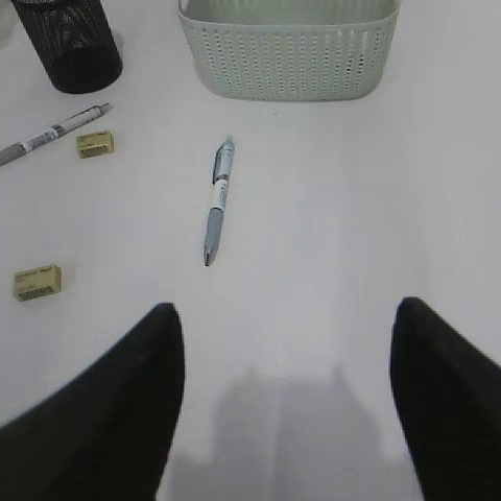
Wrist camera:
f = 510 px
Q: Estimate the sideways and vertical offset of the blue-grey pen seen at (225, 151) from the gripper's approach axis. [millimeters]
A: left 51 mm and down 54 mm
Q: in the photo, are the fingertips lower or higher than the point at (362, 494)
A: higher
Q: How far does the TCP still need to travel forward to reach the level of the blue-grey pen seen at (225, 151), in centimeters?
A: 35.6 cm
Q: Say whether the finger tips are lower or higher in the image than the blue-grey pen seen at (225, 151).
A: lower
